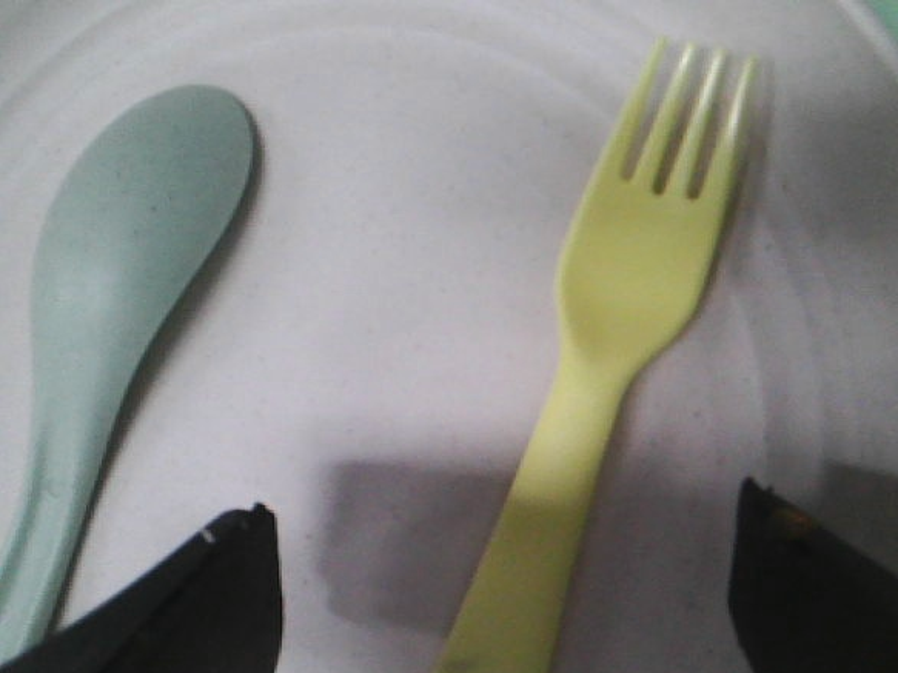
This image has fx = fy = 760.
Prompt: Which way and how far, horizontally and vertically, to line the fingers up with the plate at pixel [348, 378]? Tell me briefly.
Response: Shift 3.0 centimeters left and 1.4 centimeters up.

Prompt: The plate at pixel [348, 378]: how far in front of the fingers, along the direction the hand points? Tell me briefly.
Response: The plate at pixel [348, 378] is 3.9 centimeters ahead.

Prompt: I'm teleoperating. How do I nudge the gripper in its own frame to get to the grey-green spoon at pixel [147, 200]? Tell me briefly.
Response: Move 6.8 centimeters left, 4.7 centimeters up and 4.8 centimeters forward.

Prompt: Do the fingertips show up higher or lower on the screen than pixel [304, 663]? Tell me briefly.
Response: In the picture, the fingertips appear higher than pixel [304, 663].

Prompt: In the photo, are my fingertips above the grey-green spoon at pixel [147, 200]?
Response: No.

